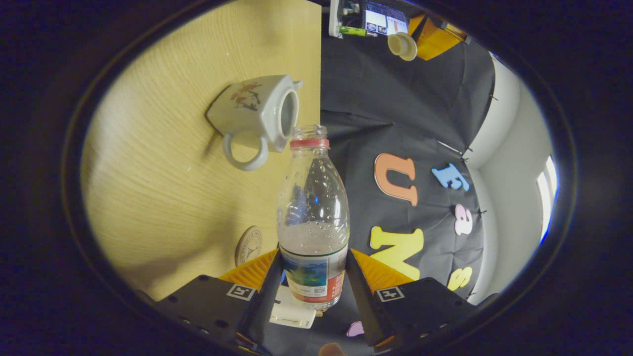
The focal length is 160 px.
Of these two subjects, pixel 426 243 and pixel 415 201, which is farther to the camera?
pixel 415 201

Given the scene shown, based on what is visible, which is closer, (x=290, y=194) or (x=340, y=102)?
(x=290, y=194)

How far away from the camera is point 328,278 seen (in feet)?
0.356

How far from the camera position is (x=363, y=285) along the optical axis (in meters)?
0.078

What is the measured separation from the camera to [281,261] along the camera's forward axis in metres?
0.121

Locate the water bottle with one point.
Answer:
(312, 213)

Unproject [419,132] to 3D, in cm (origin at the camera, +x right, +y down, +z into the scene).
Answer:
(81.0, -44.7, 101.5)

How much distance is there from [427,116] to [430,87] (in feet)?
0.909

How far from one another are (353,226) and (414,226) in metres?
0.338

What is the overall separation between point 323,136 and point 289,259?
4.24 inches

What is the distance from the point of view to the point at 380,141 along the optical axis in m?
0.900

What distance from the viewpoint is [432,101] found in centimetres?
76.5

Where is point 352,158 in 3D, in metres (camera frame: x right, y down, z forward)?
(0.183, -0.136, 0.791)

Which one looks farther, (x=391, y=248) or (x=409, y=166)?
(x=409, y=166)

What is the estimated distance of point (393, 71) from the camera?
27.37 inches

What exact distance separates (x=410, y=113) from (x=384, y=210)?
82.9 centimetres

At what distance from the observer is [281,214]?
0.108 m

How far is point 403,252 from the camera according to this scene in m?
0.577
